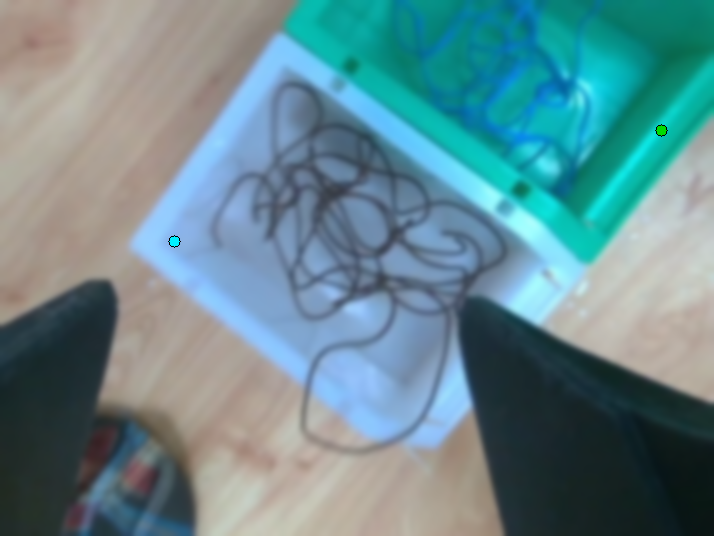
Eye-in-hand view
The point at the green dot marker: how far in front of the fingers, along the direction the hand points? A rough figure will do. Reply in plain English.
13cm from the fingertips.
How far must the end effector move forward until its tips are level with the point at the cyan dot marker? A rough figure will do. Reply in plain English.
About 10cm.
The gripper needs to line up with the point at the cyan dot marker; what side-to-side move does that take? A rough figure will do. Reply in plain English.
From here, 5cm left.
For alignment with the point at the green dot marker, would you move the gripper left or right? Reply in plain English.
Hmm, right.
